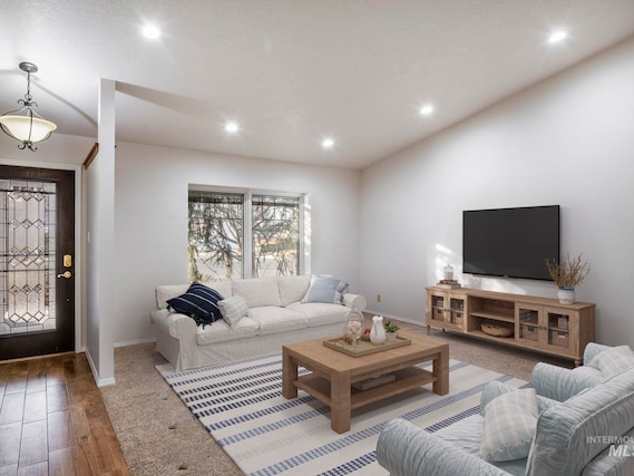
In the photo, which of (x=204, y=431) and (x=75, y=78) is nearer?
(x=204, y=431)

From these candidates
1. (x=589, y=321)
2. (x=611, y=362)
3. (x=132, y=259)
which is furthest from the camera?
(x=132, y=259)

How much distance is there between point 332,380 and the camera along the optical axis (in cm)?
265

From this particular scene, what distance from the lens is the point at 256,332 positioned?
4173 mm

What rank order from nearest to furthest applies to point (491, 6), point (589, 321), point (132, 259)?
point (491, 6) < point (589, 321) < point (132, 259)

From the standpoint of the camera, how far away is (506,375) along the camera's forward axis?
372cm

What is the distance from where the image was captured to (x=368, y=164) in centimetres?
666

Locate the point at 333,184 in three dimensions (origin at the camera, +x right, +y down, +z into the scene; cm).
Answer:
(28, -92, 660)

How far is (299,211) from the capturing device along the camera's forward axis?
6.43 m

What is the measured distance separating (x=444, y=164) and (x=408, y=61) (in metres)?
2.11

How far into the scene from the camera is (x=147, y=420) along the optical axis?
2.78 meters

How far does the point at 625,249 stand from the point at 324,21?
3.53 metres

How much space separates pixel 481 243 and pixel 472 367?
167 cm

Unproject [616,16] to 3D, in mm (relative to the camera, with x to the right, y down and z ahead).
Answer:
(2595, -1922, 3386)

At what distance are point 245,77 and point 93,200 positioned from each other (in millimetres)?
1924

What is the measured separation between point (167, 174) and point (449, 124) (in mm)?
3842

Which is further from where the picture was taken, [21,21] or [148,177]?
[148,177]

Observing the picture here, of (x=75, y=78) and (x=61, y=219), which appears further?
(x=61, y=219)

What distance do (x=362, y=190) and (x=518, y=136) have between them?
2.78 meters

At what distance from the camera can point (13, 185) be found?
4.11 meters

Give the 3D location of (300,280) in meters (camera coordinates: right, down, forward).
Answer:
(-0.24, 0.59, 5.37)

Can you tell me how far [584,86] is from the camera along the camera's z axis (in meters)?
4.09

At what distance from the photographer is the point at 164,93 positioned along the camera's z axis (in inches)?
144
